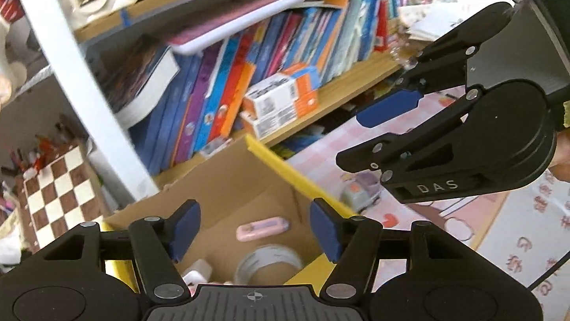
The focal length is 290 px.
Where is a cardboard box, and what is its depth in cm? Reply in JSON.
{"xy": [243, 184], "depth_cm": 44.1}
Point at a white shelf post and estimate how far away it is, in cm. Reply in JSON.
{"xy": [55, 40], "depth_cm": 26.4}
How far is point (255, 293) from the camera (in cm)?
6.0
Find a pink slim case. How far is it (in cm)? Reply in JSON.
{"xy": [254, 231], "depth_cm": 39.7}
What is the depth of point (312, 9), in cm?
52.0
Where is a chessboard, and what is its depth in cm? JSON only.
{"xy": [61, 197], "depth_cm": 36.4}
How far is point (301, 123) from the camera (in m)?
0.54
